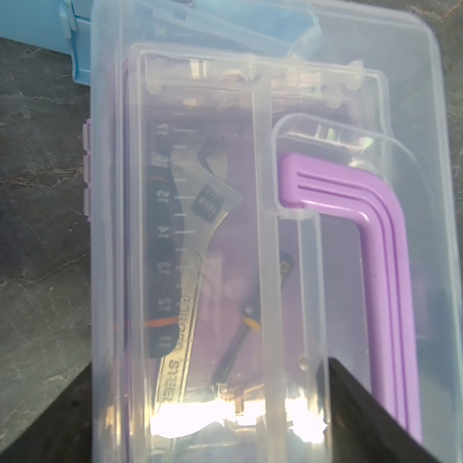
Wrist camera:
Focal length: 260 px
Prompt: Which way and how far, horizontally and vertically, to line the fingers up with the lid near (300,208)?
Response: Move the gripper 1.2 inches to the right and 2.2 inches up.

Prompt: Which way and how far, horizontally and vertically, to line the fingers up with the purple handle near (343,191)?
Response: Move the gripper 1.7 inches to the right and 2.4 inches up.

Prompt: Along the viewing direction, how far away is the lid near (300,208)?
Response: The lid near (300,208) sits about 3.2 inches away.

